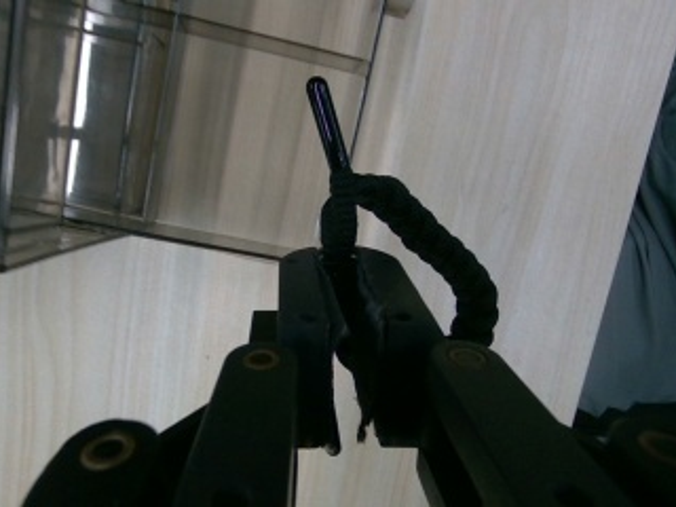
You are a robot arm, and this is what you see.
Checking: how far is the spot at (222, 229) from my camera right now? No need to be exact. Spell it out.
two hundred ten millimetres
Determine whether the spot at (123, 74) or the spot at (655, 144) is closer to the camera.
the spot at (123, 74)
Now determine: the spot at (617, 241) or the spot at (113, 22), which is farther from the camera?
the spot at (617, 241)
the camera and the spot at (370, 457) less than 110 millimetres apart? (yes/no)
no
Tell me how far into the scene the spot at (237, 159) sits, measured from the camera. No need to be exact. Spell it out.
two hundred six millimetres
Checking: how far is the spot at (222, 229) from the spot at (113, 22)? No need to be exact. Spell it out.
one hundred two millimetres
